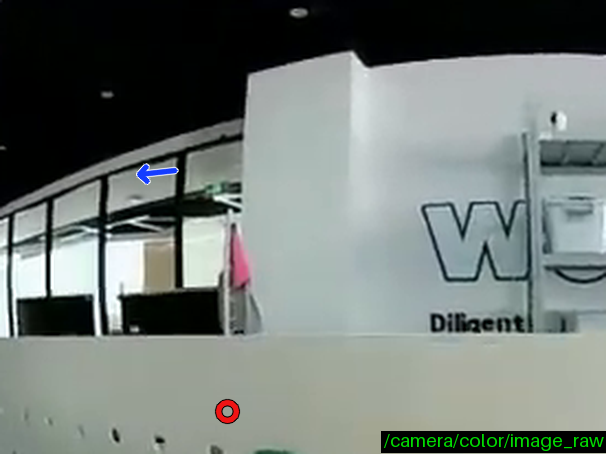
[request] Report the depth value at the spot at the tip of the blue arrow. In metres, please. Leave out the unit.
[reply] 4.32
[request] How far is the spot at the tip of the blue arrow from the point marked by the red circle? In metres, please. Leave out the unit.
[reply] 4.52
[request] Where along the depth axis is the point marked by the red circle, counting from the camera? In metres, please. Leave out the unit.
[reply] 0.14
